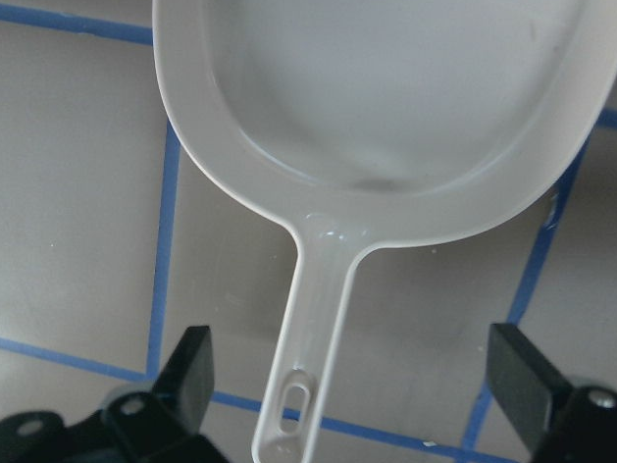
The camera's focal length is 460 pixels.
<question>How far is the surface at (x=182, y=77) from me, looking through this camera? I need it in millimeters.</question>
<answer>about 245 millimeters</answer>
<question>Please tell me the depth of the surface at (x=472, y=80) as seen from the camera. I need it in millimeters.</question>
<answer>about 243 millimeters</answer>
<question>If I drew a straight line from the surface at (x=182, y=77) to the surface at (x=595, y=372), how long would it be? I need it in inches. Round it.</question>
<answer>about 12 inches</answer>
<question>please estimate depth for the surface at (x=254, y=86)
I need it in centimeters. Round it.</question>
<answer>about 26 centimeters</answer>
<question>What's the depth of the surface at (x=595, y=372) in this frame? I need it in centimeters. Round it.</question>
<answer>about 28 centimeters</answer>
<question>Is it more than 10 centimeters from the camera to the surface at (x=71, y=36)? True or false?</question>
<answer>true</answer>
